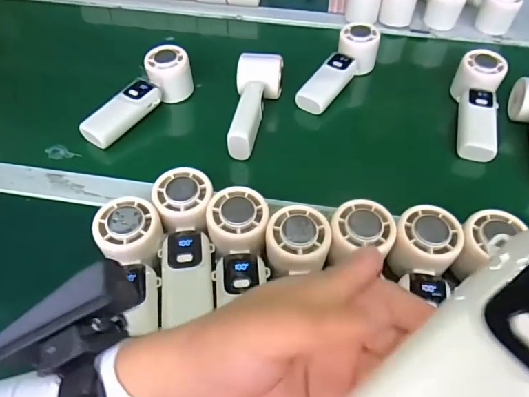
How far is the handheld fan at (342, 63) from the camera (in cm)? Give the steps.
Endpoints: (373, 25), (310, 113)
Physical size: about 15.0 cm
Size in pixels = sqrt((373 - 310)^2 + (113 - 25)^2) = 108 px
Focal length: about 420 px
Distance from the camera = focal length * physical size / size in pixels = 420 * 15.0 / 108 = 58.3 cm
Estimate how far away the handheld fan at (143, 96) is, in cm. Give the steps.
Endpoints: (79, 129), (189, 61)
Physical size: about 16.3 cm
Size in pixels = sqrt((189 - 79)^2 + (129 - 61)^2) = 129 px
Distance from the camera = focal length * physical size / size in pixels = 420 * 16.3 / 129 = 53.1 cm
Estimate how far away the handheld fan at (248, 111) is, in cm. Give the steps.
Endpoints: (262, 53), (246, 160)
Physical size: about 13.3 cm
Size in pixels = sqrt((262 - 246)^2 + (160 - 53)^2) = 108 px
Distance from the camera = focal length * physical size / size in pixels = 420 * 13.3 / 108 = 51.7 cm
